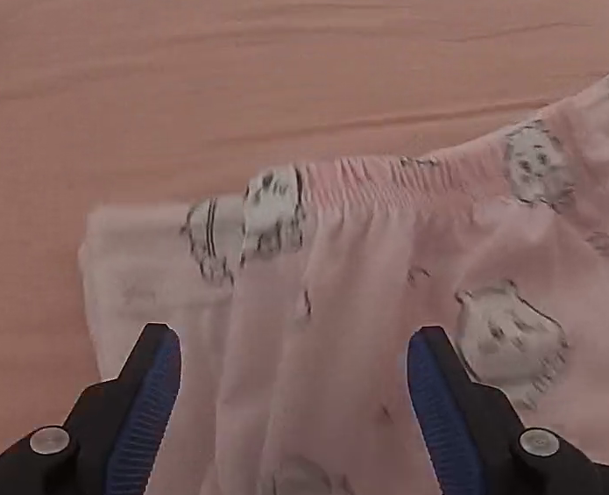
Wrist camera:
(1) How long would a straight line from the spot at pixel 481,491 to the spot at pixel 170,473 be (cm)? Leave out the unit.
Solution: 9.5
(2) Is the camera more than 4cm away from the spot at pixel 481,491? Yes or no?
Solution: yes
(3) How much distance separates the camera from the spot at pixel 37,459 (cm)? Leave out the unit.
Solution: 7.2
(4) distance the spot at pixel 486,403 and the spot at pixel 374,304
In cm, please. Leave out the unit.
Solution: 5.6
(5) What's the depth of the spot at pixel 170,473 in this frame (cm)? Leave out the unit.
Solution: 13.9
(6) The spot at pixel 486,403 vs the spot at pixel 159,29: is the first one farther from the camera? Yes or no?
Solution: no
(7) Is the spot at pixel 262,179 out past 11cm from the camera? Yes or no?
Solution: yes
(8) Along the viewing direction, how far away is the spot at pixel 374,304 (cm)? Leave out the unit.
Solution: 14.2
